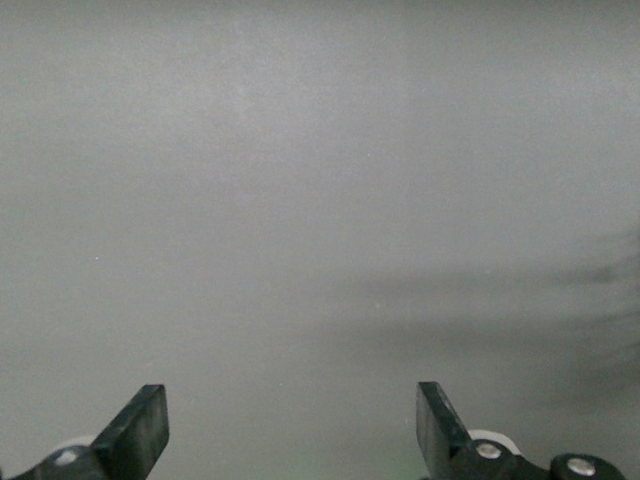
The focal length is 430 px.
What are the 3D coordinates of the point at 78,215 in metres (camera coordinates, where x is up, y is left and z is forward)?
(0.034, 0.335, 0.591)

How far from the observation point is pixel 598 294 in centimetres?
58.6

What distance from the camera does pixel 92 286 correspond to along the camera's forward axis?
1.992 feet

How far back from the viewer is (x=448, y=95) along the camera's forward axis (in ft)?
1.806

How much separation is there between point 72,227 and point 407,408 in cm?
54.5

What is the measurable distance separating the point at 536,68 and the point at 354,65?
230 millimetres

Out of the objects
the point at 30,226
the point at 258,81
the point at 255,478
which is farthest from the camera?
the point at 255,478

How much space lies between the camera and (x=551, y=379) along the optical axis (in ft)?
1.996

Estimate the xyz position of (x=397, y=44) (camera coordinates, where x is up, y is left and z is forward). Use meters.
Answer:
(0.246, -0.098, 0.542)

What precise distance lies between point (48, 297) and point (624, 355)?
0.831 meters

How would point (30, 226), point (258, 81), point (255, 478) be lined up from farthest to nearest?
1. point (255, 478)
2. point (30, 226)
3. point (258, 81)

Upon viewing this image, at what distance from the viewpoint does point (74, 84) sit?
562 millimetres

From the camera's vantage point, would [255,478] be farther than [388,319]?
Yes

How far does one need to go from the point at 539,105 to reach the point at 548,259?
0.672ft

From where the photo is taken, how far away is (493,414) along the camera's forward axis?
0.620 metres

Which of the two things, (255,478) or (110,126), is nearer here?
(110,126)

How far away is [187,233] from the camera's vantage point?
590 millimetres

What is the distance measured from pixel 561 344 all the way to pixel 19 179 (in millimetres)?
791

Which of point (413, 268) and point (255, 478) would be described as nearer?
point (413, 268)

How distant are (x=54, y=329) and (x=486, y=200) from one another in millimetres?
640

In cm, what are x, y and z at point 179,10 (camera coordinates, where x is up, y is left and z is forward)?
(29.0, 17.8, 54.3)

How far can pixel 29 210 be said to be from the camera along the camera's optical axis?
0.592m

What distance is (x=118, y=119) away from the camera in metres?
0.568
